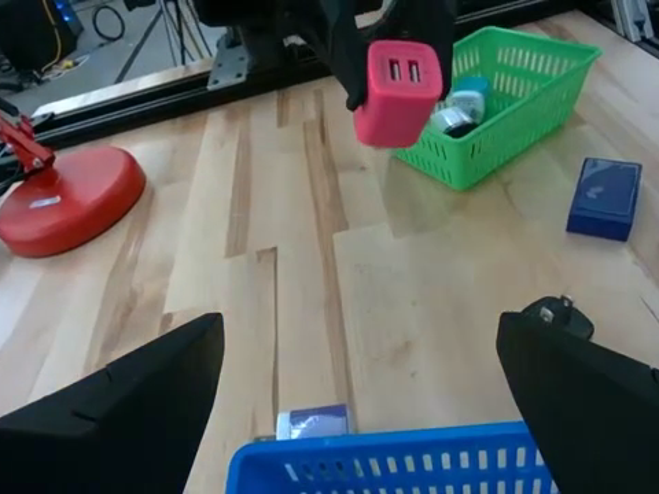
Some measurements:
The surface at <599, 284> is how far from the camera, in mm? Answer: 257 millimetres
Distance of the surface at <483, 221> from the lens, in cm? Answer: 31.3 centimetres
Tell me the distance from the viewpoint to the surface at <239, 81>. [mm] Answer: 534 millimetres
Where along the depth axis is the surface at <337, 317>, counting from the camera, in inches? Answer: 11.2 inches
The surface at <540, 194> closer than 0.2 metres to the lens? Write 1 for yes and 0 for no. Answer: 0
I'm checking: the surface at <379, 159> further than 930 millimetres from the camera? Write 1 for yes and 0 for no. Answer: 0
